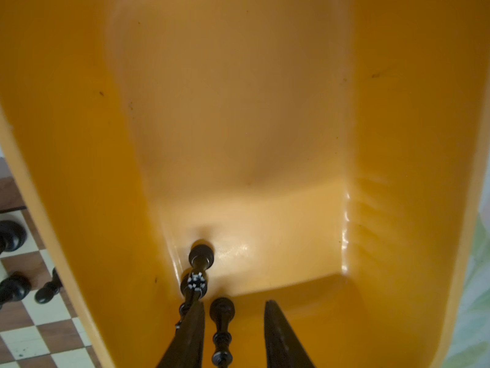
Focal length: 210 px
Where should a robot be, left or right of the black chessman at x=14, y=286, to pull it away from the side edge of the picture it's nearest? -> right
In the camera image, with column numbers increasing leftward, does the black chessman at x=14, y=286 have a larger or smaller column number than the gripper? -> larger
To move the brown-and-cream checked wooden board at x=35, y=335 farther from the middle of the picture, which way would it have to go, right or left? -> left
